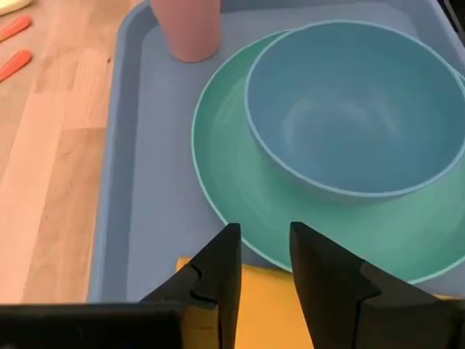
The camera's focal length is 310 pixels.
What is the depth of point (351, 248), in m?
0.24
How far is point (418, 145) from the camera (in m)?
0.24
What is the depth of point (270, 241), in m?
0.24
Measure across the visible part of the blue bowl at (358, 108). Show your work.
True size ≈ 14.8 cm
Edges: (252, 66), (462, 154)
Size in the image = sqrt((462 - 252)^2 + (154 - 66)^2) = 228 px
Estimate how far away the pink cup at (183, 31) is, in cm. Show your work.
True size ≈ 5.9 cm
Edges: (162, 31), (219, 31)
Size in the image = 219 - 162 = 57 px
Distance from the camera = focal length * true size / size in the image = 310 * 5.9 / 57 = 32.1 cm
